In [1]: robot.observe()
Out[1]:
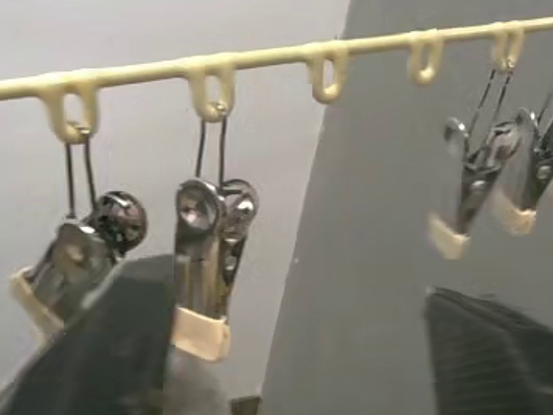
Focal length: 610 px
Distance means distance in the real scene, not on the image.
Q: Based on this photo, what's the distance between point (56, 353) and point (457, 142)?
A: about 21 centimeters
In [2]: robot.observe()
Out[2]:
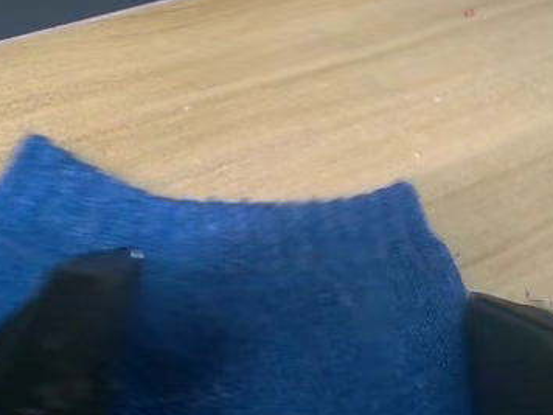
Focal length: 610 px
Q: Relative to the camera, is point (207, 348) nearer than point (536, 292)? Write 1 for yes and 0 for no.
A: 1
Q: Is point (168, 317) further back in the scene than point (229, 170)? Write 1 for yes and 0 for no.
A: 0
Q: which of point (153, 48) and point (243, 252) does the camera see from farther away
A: point (153, 48)
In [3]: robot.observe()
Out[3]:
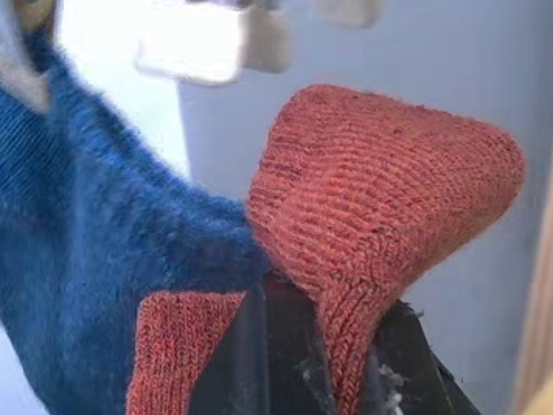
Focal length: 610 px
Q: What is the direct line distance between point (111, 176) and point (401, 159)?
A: about 5 centimeters
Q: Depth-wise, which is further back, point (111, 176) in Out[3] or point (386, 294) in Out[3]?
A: point (111, 176) in Out[3]
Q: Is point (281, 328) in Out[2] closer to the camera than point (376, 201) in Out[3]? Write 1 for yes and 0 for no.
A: 0
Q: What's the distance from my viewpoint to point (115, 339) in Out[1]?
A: about 7 centimeters
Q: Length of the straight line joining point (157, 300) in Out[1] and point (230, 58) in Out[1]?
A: about 11 centimeters
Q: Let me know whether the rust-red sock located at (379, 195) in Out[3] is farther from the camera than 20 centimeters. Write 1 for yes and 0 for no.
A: 0
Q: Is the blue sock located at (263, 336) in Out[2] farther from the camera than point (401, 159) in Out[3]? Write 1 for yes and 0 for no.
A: 1
